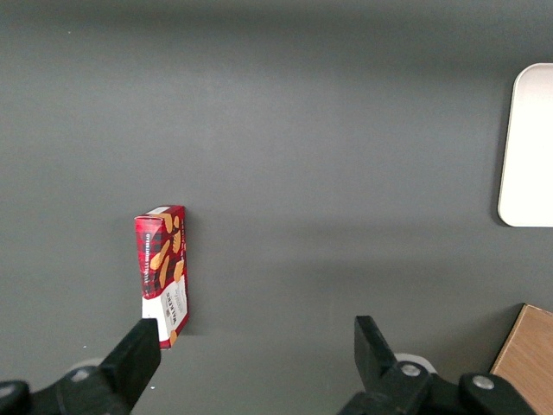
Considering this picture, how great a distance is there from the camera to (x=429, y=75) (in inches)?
20.40

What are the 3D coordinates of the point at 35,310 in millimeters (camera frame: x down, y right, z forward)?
(169, -416, 570)

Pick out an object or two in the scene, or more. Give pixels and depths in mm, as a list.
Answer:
- snack box [162, 275]: 476 mm
- tray [522, 155]: 537 mm

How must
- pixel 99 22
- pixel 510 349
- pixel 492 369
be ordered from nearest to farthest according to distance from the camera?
1. pixel 99 22
2. pixel 510 349
3. pixel 492 369

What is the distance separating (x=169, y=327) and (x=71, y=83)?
1.336ft

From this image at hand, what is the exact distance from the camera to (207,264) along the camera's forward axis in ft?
1.851

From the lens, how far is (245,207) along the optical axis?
1.800ft

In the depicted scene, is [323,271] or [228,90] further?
[323,271]

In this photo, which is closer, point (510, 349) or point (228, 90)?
point (228, 90)

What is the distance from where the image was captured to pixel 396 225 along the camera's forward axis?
1.823ft

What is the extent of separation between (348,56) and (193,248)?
0.393 metres

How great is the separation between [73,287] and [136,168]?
234 millimetres

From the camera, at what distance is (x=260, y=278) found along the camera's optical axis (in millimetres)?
568

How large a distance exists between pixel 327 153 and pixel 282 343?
33.6 cm

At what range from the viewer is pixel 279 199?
547 mm

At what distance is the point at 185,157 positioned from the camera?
534 millimetres

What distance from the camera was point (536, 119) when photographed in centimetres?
52.8

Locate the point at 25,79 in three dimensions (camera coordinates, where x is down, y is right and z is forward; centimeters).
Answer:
(-20.5, -39.1, 51.4)
